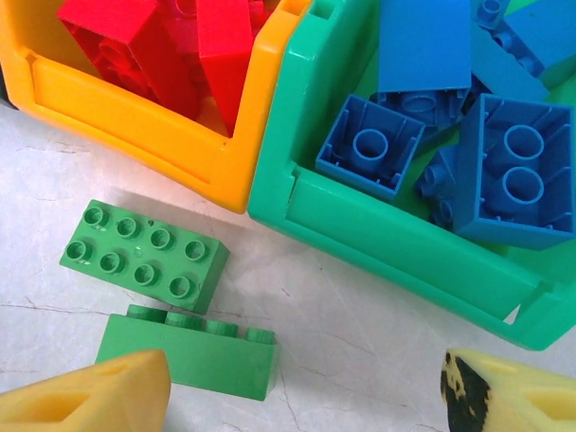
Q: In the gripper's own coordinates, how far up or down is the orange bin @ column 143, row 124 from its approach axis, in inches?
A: The TCP, moving up or down in the tool frame to center on the orange bin @ column 143, row 124, needs to go 1.7 in up.
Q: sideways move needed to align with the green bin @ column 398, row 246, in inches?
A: Estimate: 1.3 in to the right.
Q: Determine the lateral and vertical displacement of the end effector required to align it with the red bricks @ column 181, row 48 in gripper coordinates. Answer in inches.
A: The alignment correction needed for the red bricks @ column 181, row 48 in the tool frame is 2.1 in to the left and 2.8 in up.
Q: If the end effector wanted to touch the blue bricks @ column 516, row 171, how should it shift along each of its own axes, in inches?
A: Go 2.8 in to the right, 1.4 in up and 2.0 in forward.
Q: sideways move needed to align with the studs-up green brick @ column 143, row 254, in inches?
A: Estimate: 2.7 in to the left.
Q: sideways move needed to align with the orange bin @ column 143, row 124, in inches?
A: Estimate: 2.5 in to the left.
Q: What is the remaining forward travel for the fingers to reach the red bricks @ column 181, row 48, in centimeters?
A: 11.5 cm.
